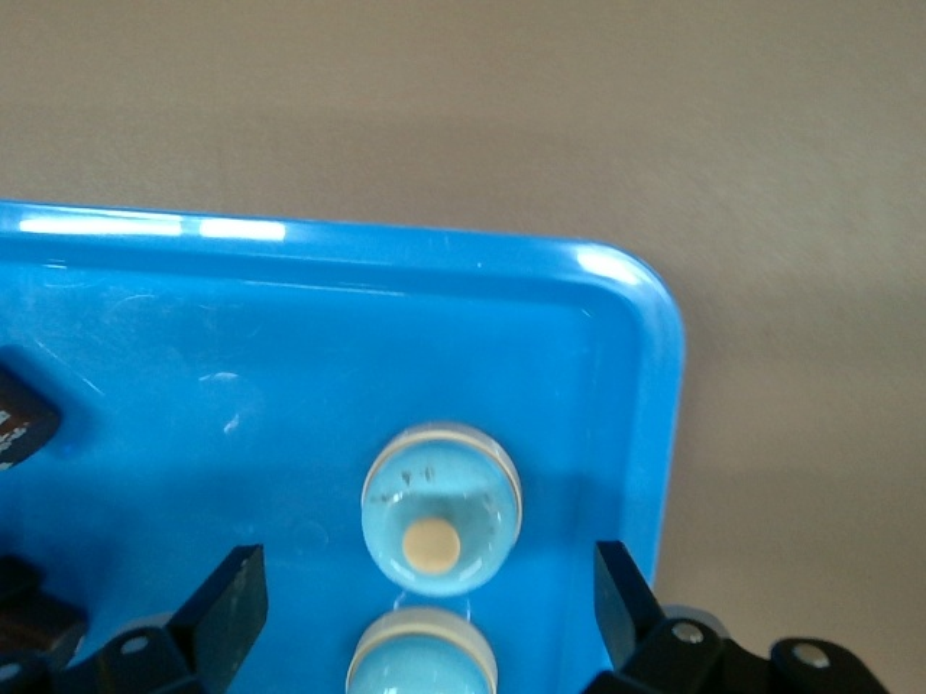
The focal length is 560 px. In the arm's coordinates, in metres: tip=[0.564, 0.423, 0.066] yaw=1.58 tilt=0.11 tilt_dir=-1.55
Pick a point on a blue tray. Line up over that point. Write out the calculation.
Blue tray: at (233, 365)
Where the gripper would land: (440, 520)
Gap right in the picture ≈ -0.091 m
Gap up in the picture ≈ 0.046 m
Picture right, in the arm's axes = (cos(yaw), sin(yaw)) = (cos(1.58), sin(1.58)) = (-0.009, 1.000)
Picture up, in the arm's axes = (-sin(yaw), cos(yaw)) = (-1.000, -0.009)
Move = gap right · picture right + gap up · picture up = -0.091 · (-0.009, 1.000) + 0.046 · (-1.000, -0.009) = (-0.045, -0.091) m
Target = tip + move = (0.564, 0.423) + (-0.045, -0.091) = (0.519, 0.332) m
Length of the move = √((-0.045)² + (-0.091)²) = 0.102 m
Lined up already (within 0.02 m)? 0.102 ≥ 0.02, so no
